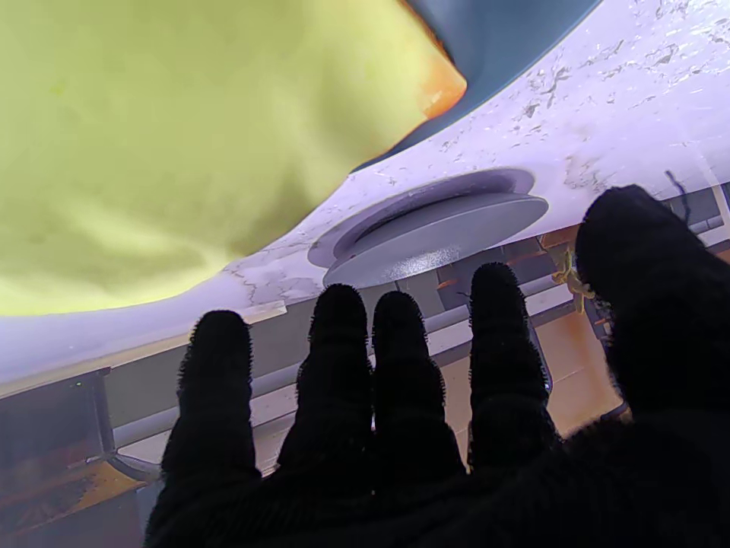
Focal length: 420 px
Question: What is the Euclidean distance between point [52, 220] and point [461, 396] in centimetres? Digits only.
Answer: 49.0

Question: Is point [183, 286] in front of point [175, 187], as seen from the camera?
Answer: Nope

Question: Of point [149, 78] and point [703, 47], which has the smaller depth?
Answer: point [149, 78]

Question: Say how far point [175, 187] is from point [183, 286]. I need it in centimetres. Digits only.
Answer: 5.2

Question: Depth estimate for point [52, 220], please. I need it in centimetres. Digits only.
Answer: 9.9

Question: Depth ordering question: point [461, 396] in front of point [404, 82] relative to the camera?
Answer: Nope

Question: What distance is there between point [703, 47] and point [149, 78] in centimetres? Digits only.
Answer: 22.5

